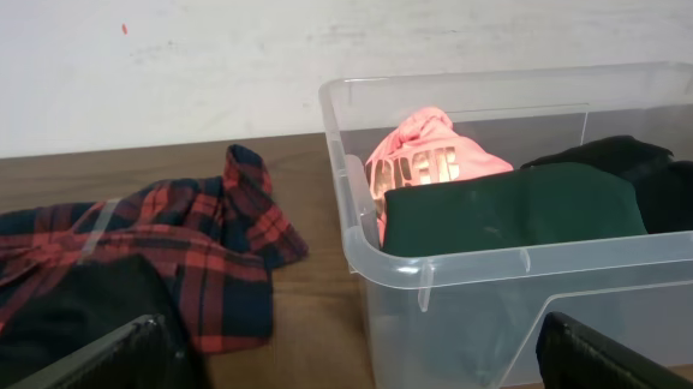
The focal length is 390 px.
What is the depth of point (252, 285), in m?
0.308
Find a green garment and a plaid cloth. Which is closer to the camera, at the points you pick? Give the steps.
Green garment: at (550, 203), depth ~ 27.5 cm
Plaid cloth: at (205, 226), depth ~ 33.5 cm
Comparison: 27.5 < 33.5
Answer: green garment
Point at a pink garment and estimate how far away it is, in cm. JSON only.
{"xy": [422, 155], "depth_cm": 36.9}
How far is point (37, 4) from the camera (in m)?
0.499
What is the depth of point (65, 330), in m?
0.231
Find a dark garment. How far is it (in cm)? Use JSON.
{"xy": [105, 293], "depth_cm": 25.1}
